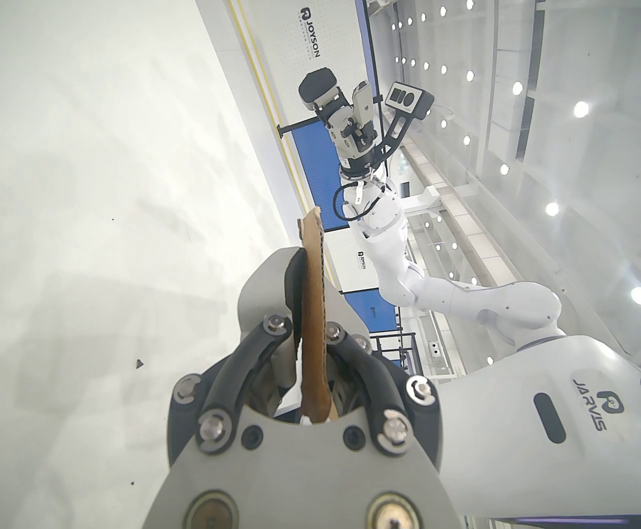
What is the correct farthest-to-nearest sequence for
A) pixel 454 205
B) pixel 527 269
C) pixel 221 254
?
pixel 454 205, pixel 527 269, pixel 221 254

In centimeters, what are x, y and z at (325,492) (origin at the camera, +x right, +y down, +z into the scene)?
(0.4, 4.6, 4.7)

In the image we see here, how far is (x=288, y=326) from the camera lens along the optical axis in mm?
93

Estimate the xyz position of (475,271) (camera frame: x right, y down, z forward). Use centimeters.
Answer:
(354.5, 4.5, 490.2)

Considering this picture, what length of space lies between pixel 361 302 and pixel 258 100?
342.0cm

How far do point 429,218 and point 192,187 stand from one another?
6.923m

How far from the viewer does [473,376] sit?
0.439 m

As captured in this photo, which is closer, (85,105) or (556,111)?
(85,105)

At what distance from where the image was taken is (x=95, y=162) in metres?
0.202

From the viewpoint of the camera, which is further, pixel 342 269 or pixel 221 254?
pixel 342 269

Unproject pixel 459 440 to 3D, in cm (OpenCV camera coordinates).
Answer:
(25.2, 28.2, 37.5)

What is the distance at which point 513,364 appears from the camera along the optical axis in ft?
1.298

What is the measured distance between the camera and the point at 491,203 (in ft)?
15.615

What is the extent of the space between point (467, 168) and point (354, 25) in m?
4.606

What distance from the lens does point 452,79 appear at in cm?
491.6

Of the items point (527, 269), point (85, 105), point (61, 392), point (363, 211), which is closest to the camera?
point (61, 392)

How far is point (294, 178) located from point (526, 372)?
3.083 m

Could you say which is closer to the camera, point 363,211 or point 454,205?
point 363,211

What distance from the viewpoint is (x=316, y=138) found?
2.794m

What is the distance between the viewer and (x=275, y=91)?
251.2 cm

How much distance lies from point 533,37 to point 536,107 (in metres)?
1.005

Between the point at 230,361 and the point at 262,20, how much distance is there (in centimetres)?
310.8

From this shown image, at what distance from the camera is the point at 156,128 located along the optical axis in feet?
0.912
